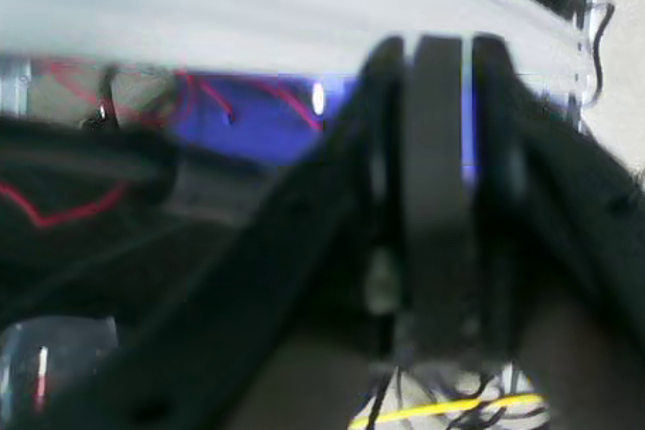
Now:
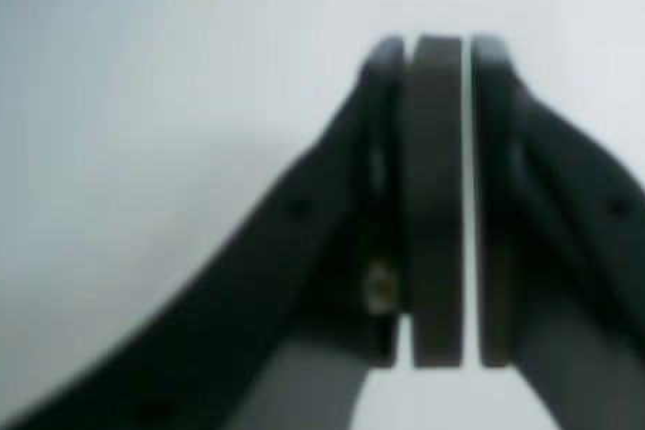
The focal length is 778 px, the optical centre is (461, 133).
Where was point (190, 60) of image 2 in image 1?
out of view
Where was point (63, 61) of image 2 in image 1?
out of view
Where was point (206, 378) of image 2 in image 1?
on the gripper
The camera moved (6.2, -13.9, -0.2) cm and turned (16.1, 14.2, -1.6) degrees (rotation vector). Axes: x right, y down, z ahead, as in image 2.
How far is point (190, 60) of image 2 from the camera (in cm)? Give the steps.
In image 1: out of view, so can't triangulate
Depth ≈ 20.5 cm
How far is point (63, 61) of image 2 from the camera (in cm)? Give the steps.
In image 1: out of view, so can't triangulate
Depth ≈ 20.6 cm
